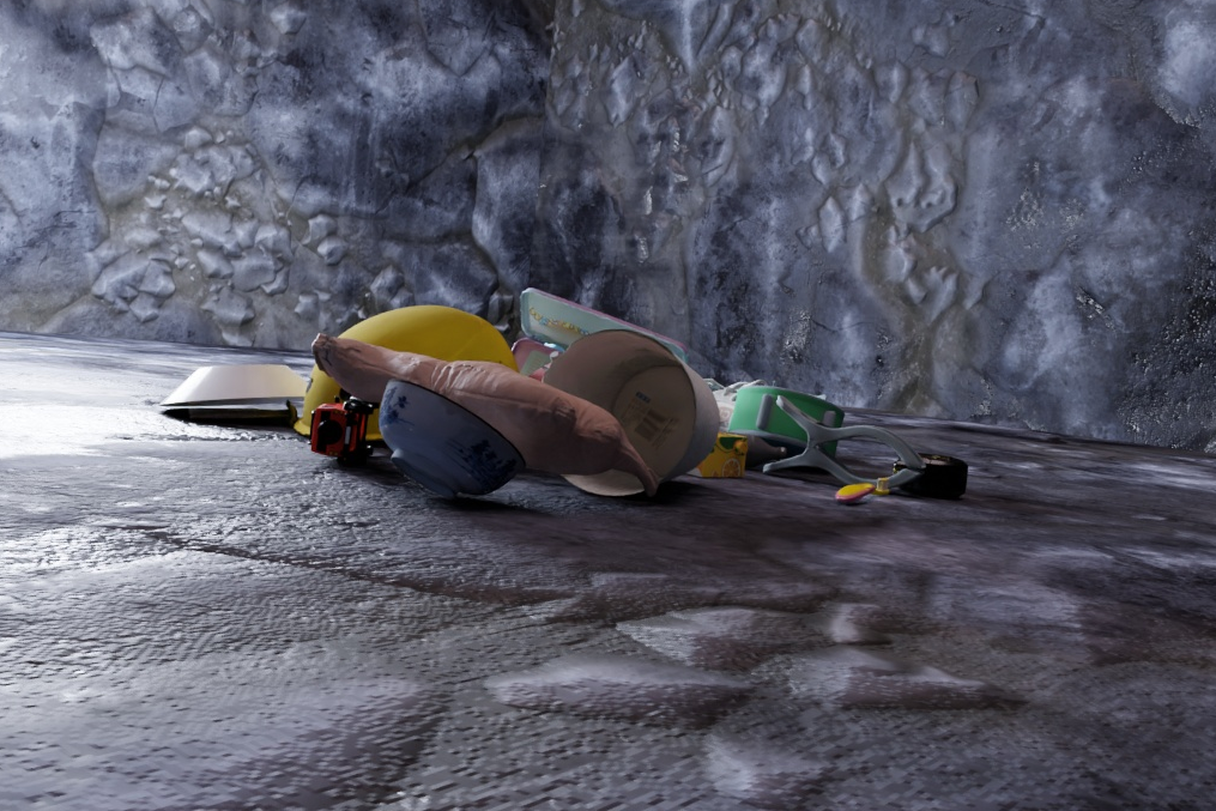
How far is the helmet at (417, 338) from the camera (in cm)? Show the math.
Edges: (293, 428), (488, 322)
Actual size across the line of sight ≈ 22.9 cm
Size in pixels = √((488 − 293)² + (428 − 322)²) = 222 px
Focal length ≈ 1100 px
Distance from the camera = focal length × actual size ÷ size in pixels = 1100 × 22.9 ÷ 222 = 113.5 cm
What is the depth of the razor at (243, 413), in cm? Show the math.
Edges: (186, 412), (299, 412)
Actual size across the line of sight ≈ 11.5 cm
Size in pixels = 299 − 186 = 113 px
Distance from the camera = focal length × actual size ÷ size in pixels = 1100 × 11.5 ÷ 113 = 111.9 cm
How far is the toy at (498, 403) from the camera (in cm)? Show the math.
Edges: (315, 337), (658, 481)
Actual size across the line of sight ≈ 28.9 cm
Size in pixels = √((658 − 315)² + (481 − 337)²) = 372 px
Distance from the camera = focal length × actual size ÷ size in pixels = 1100 × 28.9 ÷ 372 = 85.5 cm
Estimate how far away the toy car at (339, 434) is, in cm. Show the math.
Edges: (350, 395), (350, 464)
Actual size across the line of sight ≈ 5.8 cm
Size in pixels = 464 − 395 = 69 px
Distance from the camera = focal length × actual size ÷ size in pixels = 1100 × 5.8 ÷ 69 = 92.5 cm
